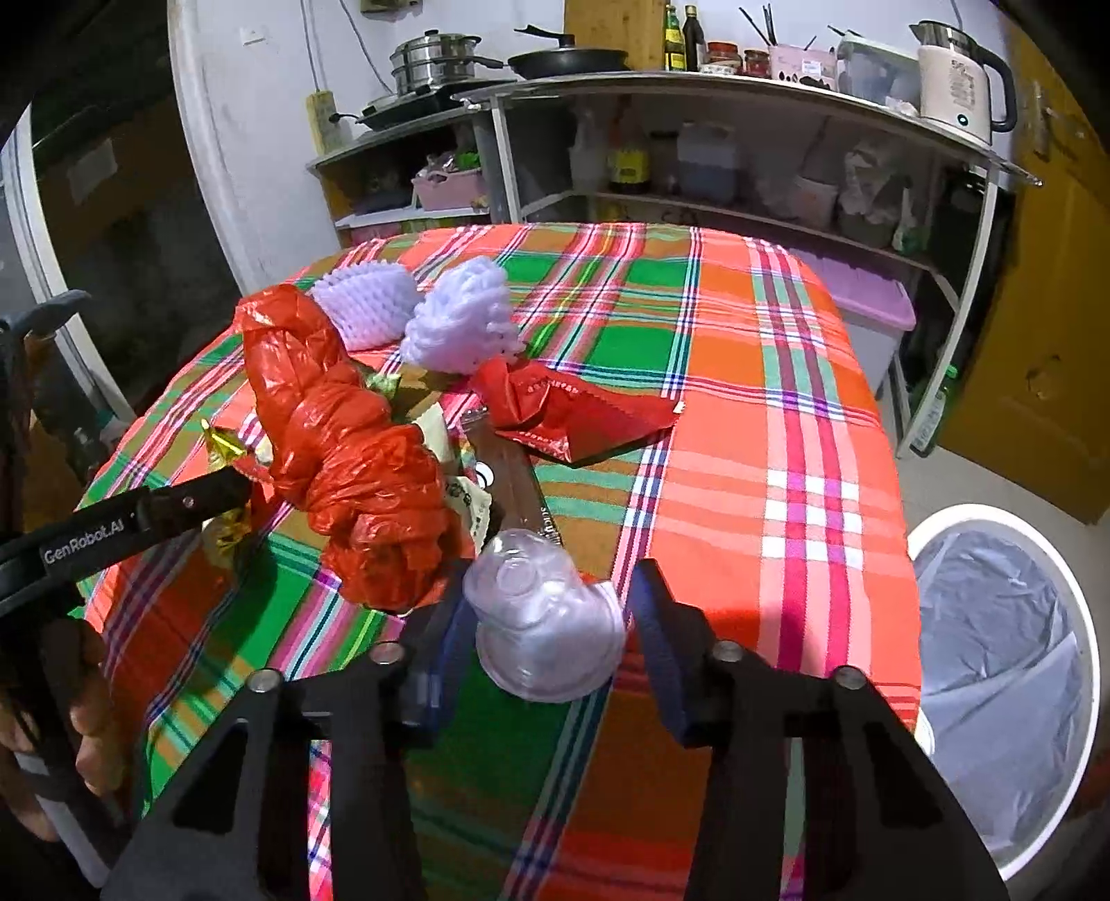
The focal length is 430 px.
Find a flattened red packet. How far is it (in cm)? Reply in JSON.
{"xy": [583, 416], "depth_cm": 16.6}
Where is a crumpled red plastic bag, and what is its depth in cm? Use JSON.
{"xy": [354, 458], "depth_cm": 11.6}
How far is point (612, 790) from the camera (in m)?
0.090
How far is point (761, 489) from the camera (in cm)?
15.2
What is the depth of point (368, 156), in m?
1.015
